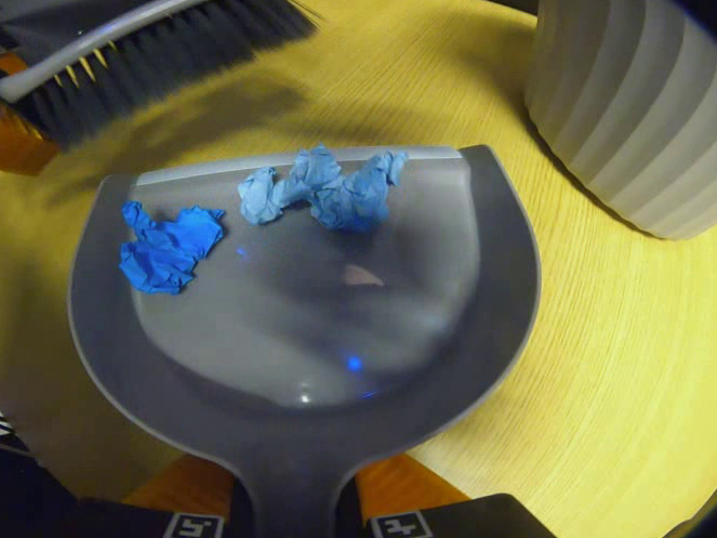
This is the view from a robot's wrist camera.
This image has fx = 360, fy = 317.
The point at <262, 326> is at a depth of 150 mm.
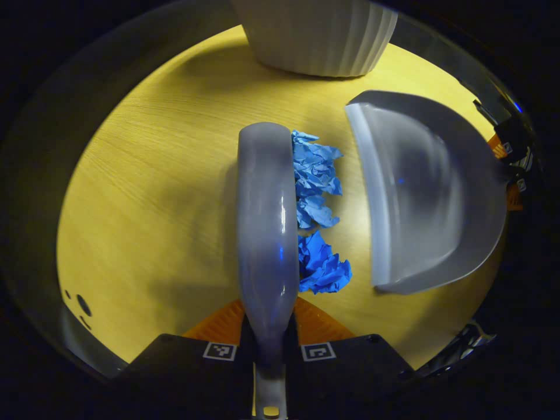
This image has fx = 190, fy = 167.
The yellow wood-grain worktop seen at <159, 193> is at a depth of 156 mm.
